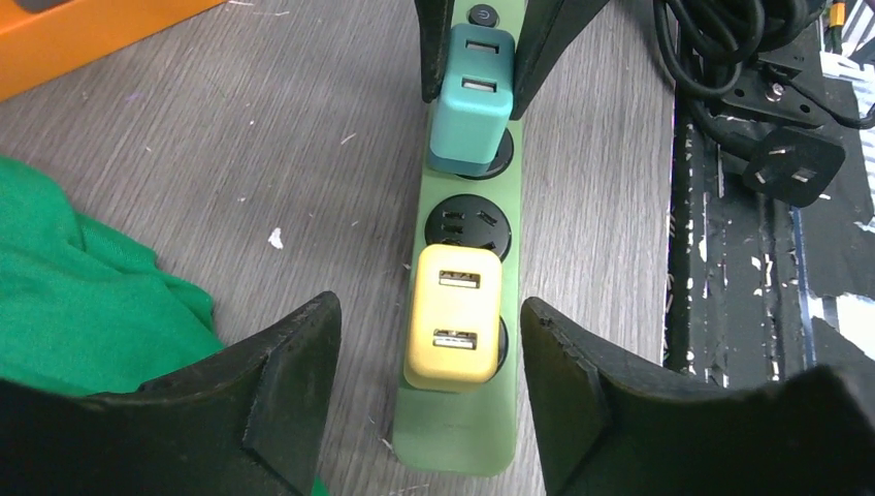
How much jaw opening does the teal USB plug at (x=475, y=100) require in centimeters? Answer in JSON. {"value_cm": 2.5}
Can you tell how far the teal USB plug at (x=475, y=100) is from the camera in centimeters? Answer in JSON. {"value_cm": 15.3}
